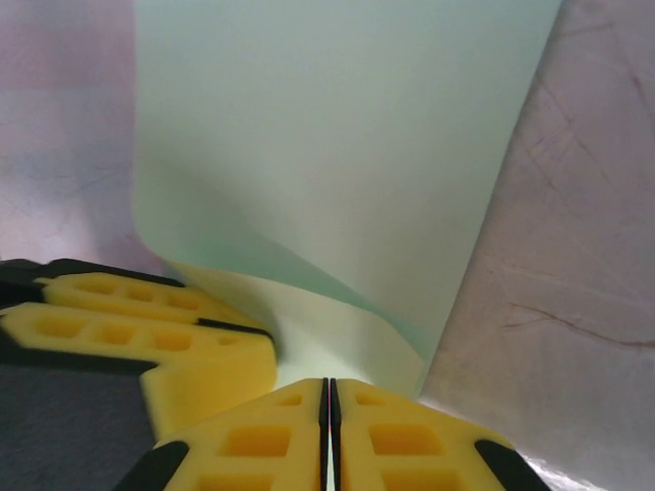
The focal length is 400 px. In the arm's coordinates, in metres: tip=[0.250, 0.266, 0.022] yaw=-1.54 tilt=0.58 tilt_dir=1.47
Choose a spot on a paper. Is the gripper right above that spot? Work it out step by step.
Paper: at (321, 140)
Where the gripper would land: (358, 365)
Error right in the image ≈ -0.009 m
Error up in the image ≈ 0.056 m
Image right, in the arm's axes = (cos(yaw), sin(yaw)) = (cos(-1.54), sin(-1.54)) = (0.031, -1.000)
Image up, in the arm's axes = (-sin(yaw), cos(yaw)) = (1.000, 0.031)
Move = error right × image right + error up × image up = -0.009 × (0.031, -1.000) + 0.056 × (1.000, 0.031) = (0.056, 0.011) m
Goal = tip + move = (0.250, 0.266) + (0.056, 0.011) = (0.306, 0.277) m
Distance to move = √(0.056² + 0.011²) = 0.057 m
Lined up (within 0.02 m)? 0.057 ≥ 0.02, so no
